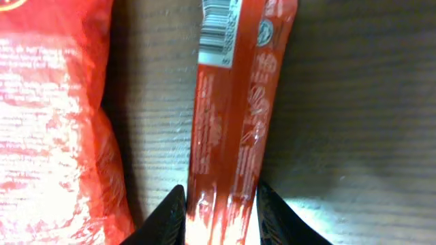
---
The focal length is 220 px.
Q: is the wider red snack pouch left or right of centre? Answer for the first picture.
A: left
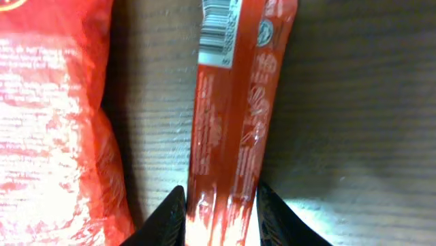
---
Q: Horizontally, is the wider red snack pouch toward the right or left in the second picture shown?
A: left
